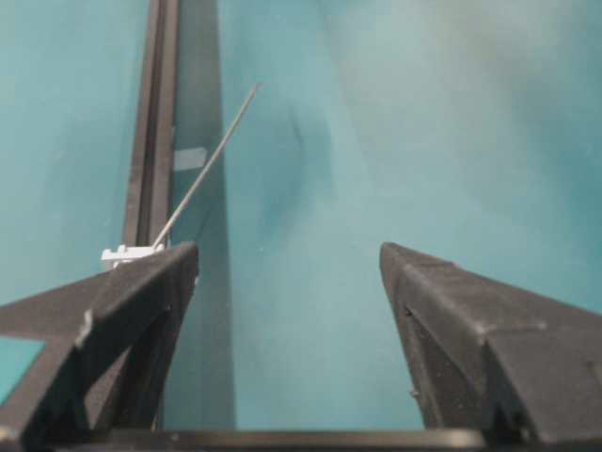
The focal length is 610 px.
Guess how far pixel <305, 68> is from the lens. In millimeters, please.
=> 441 millimeters, roughly.
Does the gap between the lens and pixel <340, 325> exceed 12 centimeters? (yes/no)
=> Yes.
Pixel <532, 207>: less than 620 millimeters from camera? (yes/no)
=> Yes.
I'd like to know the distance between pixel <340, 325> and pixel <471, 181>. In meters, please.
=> It's about 0.137 meters.
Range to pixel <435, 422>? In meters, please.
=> 0.123 meters, roughly.
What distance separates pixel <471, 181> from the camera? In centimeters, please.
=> I'd say 36.7 centimeters.
